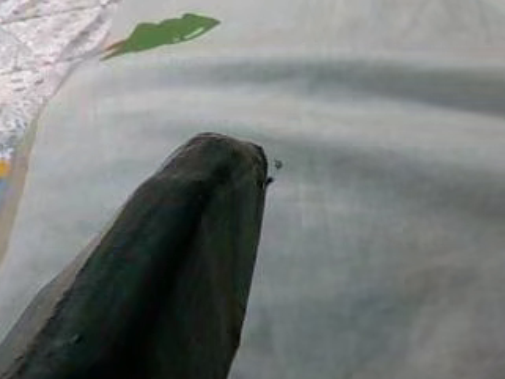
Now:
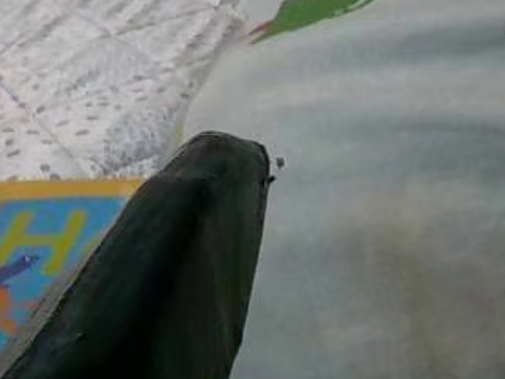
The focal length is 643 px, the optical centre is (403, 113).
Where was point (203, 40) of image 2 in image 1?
[87, 37]
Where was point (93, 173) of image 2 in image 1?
out of view
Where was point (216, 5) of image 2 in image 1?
[104, 3]
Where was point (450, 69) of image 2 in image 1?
[246, 93]
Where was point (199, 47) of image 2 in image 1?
[81, 44]
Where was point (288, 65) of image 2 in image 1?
[127, 79]
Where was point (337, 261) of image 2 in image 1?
hidden
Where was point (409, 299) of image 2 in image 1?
hidden
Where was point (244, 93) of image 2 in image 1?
[90, 99]
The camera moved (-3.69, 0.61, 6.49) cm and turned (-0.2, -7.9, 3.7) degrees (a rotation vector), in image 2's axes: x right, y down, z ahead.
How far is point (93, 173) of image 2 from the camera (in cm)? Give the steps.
Same point in image 1: out of view, so can't triangulate
Depth ~ 37.9 cm
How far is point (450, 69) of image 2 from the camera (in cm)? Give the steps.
Same point in image 1: (246, 93)
Lens distortion: small
With the camera's turn undone = (246, 93) rotated by (0.2, 7.9, -3.7) degrees = (336, 98)
Shift in x = 336 - 450 = -114 px
Pixels from centre = 336 - 403 = -67 px
Depth = (focal length * move right - pixels from centre * move ahead) / shift = (643 * (-3.69) - (-67) * 6.49) / (-114) = (-2372.67 - (-434.83)) / (-114) = -1937.84 / (-114) = 17.0 cm
